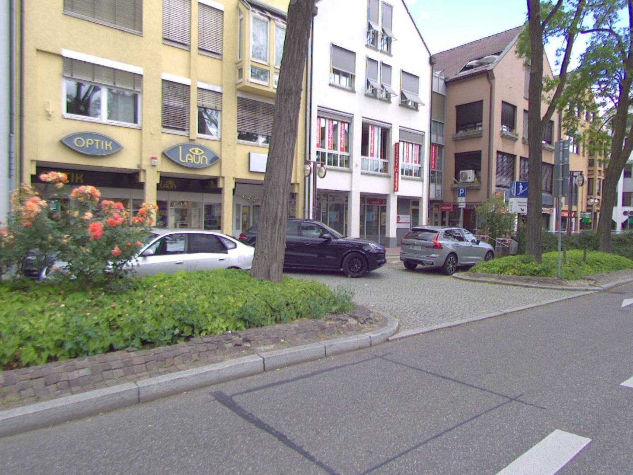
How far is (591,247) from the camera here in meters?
16.6

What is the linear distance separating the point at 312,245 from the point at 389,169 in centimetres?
1330

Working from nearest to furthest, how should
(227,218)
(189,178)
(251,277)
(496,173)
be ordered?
1. (251,277)
2. (227,218)
3. (189,178)
4. (496,173)

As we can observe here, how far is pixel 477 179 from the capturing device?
2847 centimetres

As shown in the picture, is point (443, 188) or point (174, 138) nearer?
point (174, 138)

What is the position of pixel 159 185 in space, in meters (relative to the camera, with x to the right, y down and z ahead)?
(-6.89, -2.20, 19.22)

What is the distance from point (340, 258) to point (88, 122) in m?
10.1

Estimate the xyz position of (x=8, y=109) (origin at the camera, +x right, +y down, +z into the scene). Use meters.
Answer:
(-9.68, -3.89, 13.90)

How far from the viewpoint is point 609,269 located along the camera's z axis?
13.5 meters

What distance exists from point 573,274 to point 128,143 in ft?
51.0

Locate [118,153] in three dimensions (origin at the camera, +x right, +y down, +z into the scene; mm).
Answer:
(-7244, -2970, 16027)

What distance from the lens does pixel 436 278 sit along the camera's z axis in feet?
42.4

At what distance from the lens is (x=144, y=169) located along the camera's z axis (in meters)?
16.6

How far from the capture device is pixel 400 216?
2949cm

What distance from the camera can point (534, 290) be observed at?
1055 centimetres

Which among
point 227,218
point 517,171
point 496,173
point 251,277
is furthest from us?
point 517,171

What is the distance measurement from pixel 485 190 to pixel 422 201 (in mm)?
4587

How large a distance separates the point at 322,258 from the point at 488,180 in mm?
18824

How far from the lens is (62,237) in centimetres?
533

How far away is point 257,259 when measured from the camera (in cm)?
715

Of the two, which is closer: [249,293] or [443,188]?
[249,293]

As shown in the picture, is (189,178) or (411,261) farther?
(189,178)

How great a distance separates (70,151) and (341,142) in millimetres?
12681
